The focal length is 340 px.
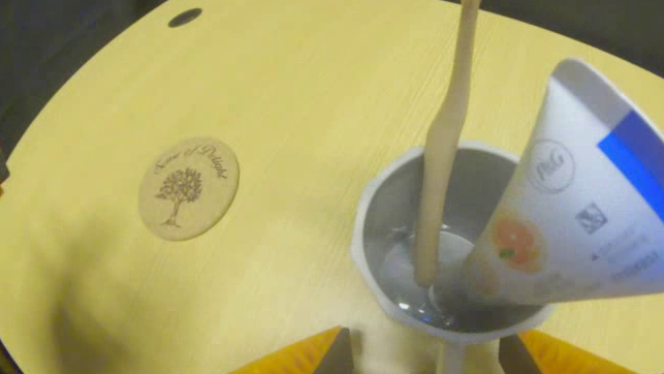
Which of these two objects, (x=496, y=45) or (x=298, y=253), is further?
(x=496, y=45)

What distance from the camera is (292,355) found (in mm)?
120

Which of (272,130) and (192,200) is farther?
(272,130)

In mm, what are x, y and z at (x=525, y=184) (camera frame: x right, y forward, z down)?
(38, 58, 0)

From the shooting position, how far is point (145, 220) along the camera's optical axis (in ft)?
0.769

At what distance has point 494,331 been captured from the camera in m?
0.083

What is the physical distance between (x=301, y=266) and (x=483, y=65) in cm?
25.7

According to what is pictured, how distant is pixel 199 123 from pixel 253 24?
0.180 m

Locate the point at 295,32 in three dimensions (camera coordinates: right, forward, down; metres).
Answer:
(-0.052, 0.336, -0.192)

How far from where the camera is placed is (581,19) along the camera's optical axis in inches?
11.63

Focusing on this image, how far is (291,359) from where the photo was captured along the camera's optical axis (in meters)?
0.117

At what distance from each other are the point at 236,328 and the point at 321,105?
0.651 feet

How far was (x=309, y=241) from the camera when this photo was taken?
0.687 ft

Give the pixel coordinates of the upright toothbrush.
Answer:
[451, 98]

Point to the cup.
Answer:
(385, 295)

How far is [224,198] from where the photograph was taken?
23.3 centimetres

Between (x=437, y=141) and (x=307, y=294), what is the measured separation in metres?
0.137

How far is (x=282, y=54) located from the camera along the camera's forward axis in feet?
1.036

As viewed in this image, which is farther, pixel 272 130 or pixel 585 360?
pixel 272 130
